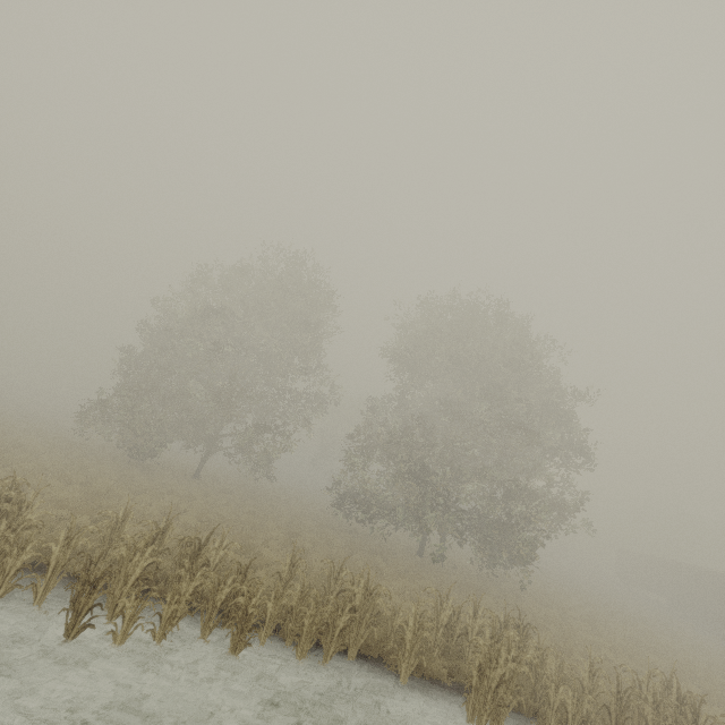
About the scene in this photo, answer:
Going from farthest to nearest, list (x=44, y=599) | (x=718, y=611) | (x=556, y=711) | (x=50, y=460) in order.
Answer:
(x=718, y=611) > (x=50, y=460) > (x=556, y=711) > (x=44, y=599)

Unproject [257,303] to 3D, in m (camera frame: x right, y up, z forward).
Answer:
(-7.26, 4.12, 25.11)

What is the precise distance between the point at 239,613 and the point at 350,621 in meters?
3.00

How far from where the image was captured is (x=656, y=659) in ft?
52.5

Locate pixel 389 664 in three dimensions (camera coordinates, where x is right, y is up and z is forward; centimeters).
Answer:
(67, -762, 915)

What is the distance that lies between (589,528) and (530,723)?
1564cm

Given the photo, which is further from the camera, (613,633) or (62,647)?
(613,633)

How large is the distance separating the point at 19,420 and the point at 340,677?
32778mm

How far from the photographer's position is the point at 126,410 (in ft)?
74.7

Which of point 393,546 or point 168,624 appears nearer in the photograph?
point 168,624

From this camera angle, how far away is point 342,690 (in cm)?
773

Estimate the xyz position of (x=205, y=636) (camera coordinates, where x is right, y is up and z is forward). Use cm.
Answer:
(-337, -588, 779)

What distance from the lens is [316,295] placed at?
2644 cm

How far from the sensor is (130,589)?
8.06 metres

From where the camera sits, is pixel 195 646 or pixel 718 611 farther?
pixel 718 611

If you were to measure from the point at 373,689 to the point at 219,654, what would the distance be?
3477 millimetres

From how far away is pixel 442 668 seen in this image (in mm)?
9539

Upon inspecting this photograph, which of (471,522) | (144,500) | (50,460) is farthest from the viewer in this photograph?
(471,522)

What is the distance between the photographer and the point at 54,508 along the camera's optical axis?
39.7 ft

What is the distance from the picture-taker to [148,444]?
23109mm

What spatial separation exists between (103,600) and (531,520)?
18.2m

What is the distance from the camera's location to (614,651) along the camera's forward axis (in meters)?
15.4
